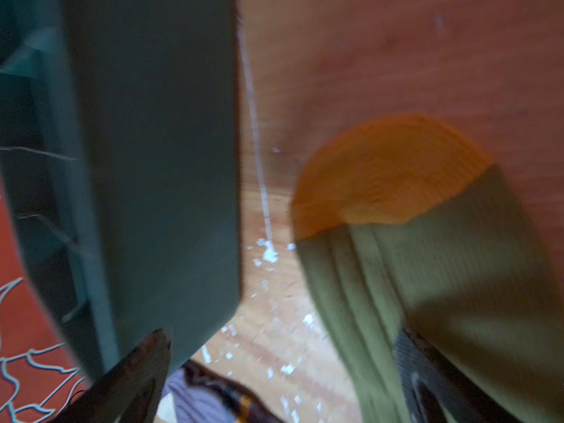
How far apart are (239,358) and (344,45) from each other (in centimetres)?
21.1

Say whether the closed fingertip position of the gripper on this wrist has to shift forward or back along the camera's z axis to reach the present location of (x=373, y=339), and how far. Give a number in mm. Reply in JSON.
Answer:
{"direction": "forward", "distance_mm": 18}

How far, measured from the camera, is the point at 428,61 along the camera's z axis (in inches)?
3.33

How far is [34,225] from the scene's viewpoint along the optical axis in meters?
0.23

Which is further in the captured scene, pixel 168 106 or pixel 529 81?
pixel 168 106

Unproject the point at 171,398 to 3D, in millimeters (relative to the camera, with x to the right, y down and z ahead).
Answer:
(-122, 193, 268)

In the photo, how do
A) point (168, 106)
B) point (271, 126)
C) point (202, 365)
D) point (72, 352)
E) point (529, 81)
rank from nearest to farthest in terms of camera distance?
point (529, 81) → point (168, 106) → point (271, 126) → point (72, 352) → point (202, 365)

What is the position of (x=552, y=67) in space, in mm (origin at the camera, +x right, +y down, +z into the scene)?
(80, -40, 68)

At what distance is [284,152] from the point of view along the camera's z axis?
0.425 feet

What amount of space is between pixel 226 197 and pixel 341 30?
0.10 m

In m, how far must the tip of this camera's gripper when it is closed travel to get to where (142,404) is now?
0.05

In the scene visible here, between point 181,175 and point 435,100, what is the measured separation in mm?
111

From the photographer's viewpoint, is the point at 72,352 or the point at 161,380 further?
the point at 72,352

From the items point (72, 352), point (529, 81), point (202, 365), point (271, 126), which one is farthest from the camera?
point (202, 365)

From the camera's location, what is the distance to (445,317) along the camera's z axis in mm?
93

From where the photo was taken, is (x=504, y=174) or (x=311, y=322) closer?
(x=504, y=174)

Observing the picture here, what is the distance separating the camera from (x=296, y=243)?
0.433 feet

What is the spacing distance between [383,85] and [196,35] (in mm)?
87

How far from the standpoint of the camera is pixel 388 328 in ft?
0.35

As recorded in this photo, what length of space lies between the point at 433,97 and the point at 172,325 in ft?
0.49

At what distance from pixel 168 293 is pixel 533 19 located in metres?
0.17

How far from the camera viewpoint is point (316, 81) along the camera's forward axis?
0.364 feet

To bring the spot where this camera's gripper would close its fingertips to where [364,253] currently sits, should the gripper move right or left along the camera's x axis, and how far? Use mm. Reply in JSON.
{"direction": "right", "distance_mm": 38}

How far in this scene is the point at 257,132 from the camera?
13.8cm

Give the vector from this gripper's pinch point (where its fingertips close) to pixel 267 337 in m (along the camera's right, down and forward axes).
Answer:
(-0.010, 0.035, 0.074)

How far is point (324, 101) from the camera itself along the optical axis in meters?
0.11

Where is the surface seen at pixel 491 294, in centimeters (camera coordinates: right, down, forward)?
(7.3, 2.7, 8.3)
